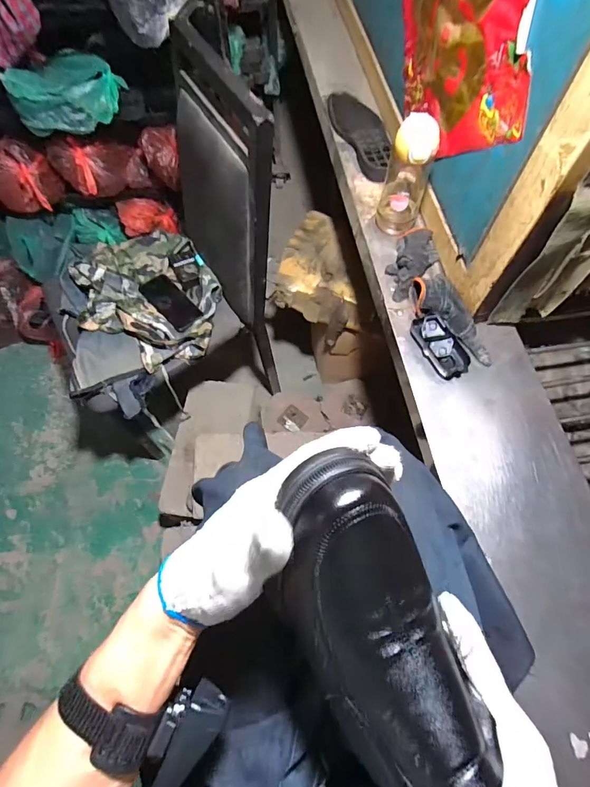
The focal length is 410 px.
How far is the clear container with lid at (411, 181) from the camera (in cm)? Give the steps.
Edges: (425, 112), (389, 235)
True span ≈ 22.7 cm
Span in the image = √((425 - 389)² + (235 - 112)²) = 128 px
Distance from the camera = focal length · true span / span in the image = 410 · 22.7 / 128 = 72.7 cm
